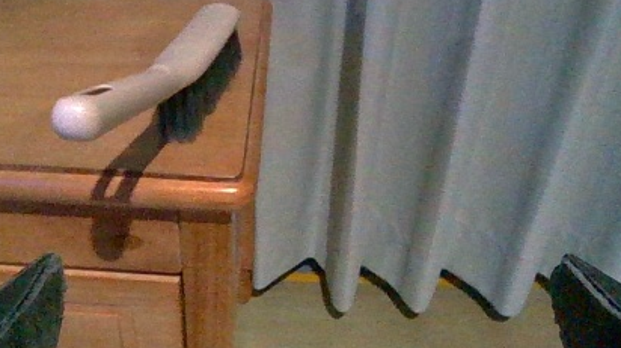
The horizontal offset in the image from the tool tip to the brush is 6 cm to the left.
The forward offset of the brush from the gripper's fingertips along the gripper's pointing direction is 31 cm.
